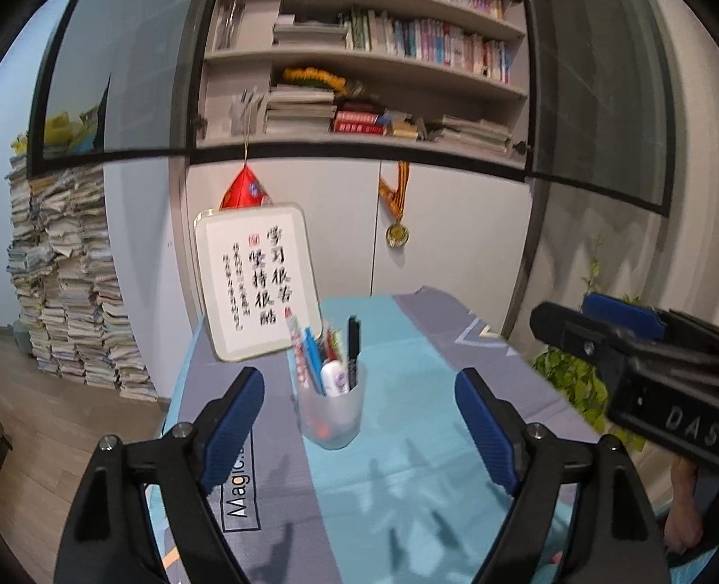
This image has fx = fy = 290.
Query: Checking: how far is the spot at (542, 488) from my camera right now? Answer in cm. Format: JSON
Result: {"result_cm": 4.7}
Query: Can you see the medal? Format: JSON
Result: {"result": true}
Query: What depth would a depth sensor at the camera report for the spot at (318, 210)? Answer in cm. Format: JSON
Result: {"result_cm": 72.8}
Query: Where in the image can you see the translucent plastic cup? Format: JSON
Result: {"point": [331, 418]}
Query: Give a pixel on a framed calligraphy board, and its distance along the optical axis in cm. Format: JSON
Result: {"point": [256, 279], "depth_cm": 44.8}
